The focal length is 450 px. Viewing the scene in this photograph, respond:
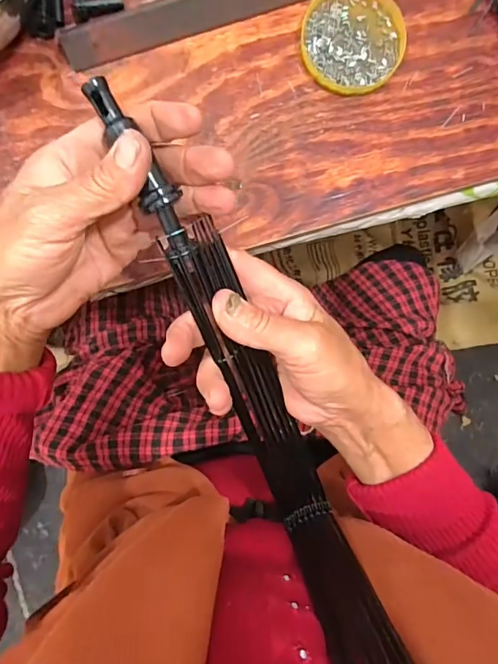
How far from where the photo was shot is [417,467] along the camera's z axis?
0.956 ft

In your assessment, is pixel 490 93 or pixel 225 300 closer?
pixel 225 300

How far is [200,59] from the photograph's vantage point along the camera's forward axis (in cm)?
38.2

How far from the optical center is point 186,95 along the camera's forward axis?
380 millimetres

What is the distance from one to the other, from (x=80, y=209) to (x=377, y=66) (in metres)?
0.292

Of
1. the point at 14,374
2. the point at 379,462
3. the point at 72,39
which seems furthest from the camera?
the point at 72,39

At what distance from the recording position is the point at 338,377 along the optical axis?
257 millimetres

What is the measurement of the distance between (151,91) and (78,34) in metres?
0.064

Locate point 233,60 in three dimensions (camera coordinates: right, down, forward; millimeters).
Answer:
(-12, -222, 382)

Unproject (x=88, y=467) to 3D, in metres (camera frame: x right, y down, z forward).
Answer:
(-0.175, 0.149, 0.496)

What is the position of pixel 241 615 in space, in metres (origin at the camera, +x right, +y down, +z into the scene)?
(-0.003, 0.132, 0.207)

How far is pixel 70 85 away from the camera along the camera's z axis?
14.89 inches

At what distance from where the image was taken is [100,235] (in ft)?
0.879

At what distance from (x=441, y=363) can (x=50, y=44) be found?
0.526 m

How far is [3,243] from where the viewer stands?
219 millimetres

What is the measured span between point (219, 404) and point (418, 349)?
0.370 meters

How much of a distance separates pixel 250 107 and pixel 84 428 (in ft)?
1.188

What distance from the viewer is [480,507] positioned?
11.95 inches

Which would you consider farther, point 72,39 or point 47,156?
point 72,39

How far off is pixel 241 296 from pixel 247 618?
170 mm

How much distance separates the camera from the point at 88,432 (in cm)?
49.7

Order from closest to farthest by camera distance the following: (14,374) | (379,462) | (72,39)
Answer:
1. (14,374)
2. (379,462)
3. (72,39)

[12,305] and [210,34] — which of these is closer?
[12,305]
